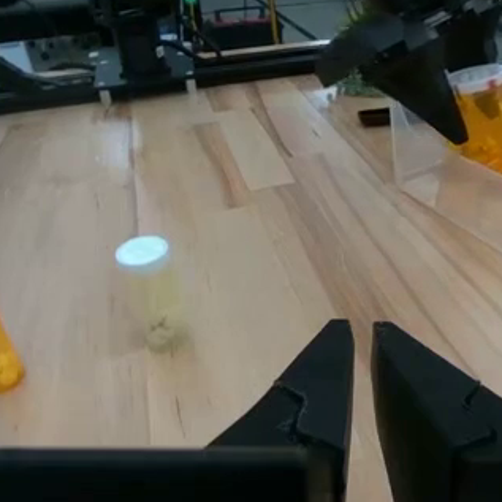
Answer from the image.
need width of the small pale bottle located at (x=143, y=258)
2.8 cm
